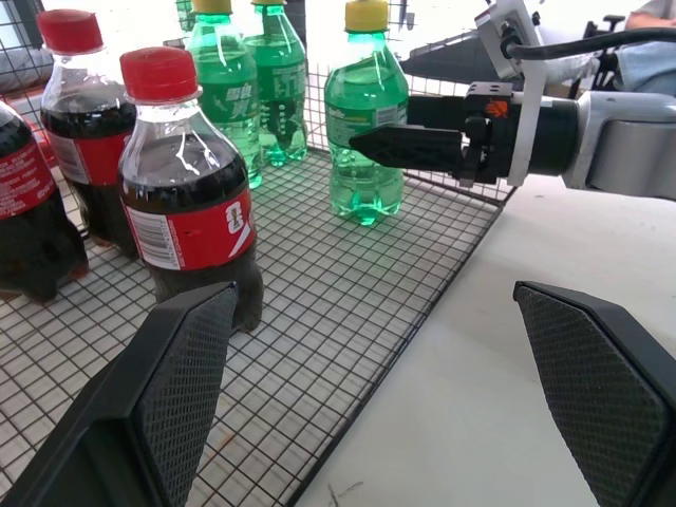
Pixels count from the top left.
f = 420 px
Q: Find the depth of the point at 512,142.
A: about 25.3cm
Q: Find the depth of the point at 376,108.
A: about 28.3cm
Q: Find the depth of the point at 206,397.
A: about 8.2cm
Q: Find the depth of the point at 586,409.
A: about 7.5cm
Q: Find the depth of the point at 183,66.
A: about 17.5cm
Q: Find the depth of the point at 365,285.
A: about 29.4cm
